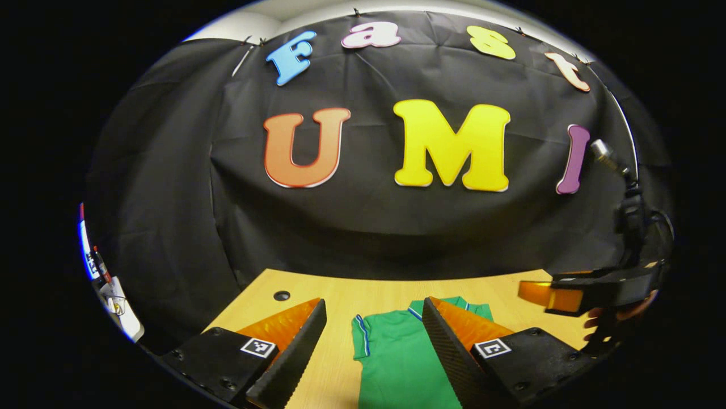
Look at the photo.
What is the direct line distance between pixel (435, 226) and pixel (261, 314)? Use inches. Roughly is fine. Answer in JSON. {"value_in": 22}
Which one is farther, camera-wise: pixel (435, 226) or pixel (261, 314)? Answer in JSON. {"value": "pixel (435, 226)"}
Estimate the distance between the camera and pixel (343, 287). Use inches. Roughly is fine. Answer in JSON. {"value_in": 19}
8 in: is pixel (265, 298) farther than that from the camera? Answer in JSON. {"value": true}
